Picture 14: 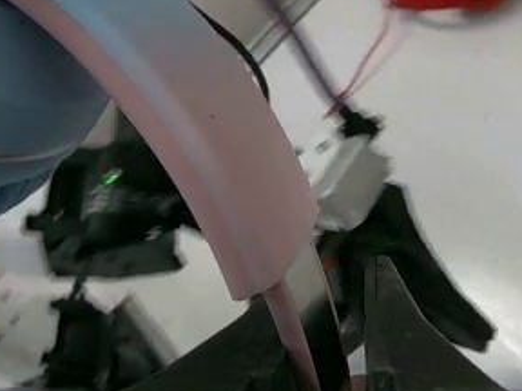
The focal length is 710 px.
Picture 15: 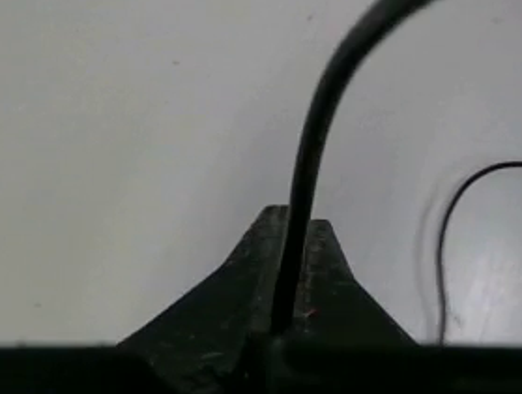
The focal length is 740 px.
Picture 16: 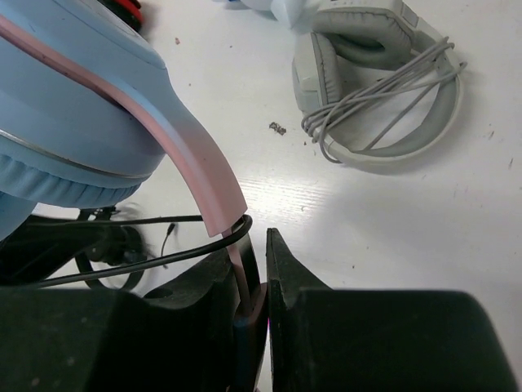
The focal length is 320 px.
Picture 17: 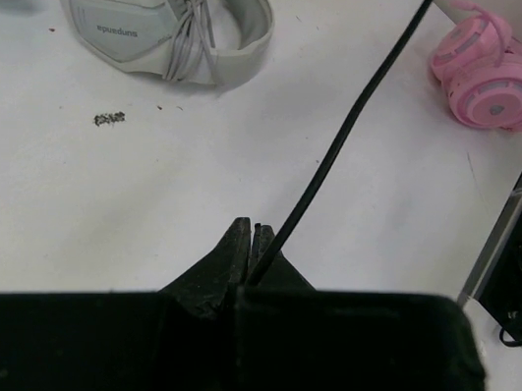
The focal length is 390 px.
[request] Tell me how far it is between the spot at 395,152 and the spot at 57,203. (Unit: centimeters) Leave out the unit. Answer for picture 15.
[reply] 14
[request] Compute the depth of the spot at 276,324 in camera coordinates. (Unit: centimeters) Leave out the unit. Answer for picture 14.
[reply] 10
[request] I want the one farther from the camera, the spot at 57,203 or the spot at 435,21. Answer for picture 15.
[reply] spot at 435,21
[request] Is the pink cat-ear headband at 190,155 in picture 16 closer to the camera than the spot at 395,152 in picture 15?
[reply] Yes.
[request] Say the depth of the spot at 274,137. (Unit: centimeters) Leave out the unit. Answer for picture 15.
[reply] 31
